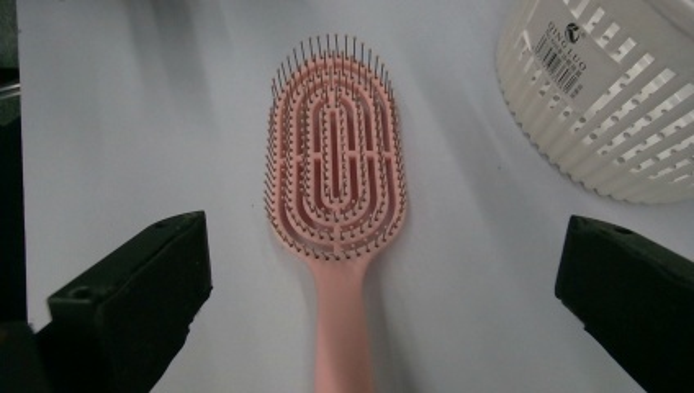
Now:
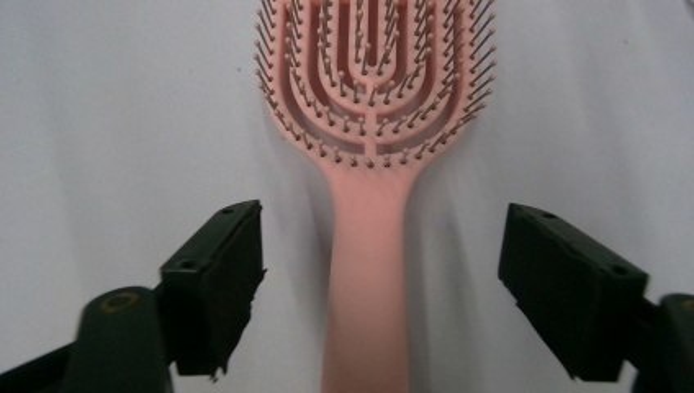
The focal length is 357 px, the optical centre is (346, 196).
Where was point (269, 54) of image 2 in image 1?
[272, 195]
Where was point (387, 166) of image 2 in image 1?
[348, 258]
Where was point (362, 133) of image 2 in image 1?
[331, 239]
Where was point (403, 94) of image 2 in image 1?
[356, 212]
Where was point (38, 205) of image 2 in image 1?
hidden
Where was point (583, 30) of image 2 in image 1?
[470, 163]
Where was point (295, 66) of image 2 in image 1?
[288, 201]
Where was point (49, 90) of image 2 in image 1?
[129, 229]
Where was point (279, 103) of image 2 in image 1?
[278, 225]
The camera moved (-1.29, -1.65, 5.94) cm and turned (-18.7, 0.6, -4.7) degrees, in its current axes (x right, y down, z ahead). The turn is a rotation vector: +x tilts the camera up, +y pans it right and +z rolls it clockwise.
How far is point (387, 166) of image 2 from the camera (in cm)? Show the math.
In image 1: (348, 258)
Lens distortion: small
Without the rotation = (348, 258) rotated by (18.7, -0.6, 4.7) degrees = (344, 140)
Parallax in x = 344 - 387 = -43 px
Pixels from centre = 344 - 346 = -2 px
Depth = (focal length * move right - pixels from centre * move ahead) / parallax = (357 * (-1.29) - (-2) * 5.94) / (-43) = (-460.53 - (-11.88)) / (-43) = -448.65 / (-43) = 10.4 cm
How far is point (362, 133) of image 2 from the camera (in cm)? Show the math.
In image 1: (331, 239)
Lens distortion: small
Without the rotation = (331, 239) rotated by (18.7, -0.6, 4.7) degrees = (328, 120)
Parallax in x = 328 - 362 = -34 px
Pixels from centre = 328 - 346 = -18 px
Depth = (focal length * move right - pixels from centre * move ahead) / parallax = (357 * (-1.29) - (-18) * 5.94) / (-34) = (-460.53 - (-106.92)) / (-34) = -353.61 / (-34) = 10.4 cm
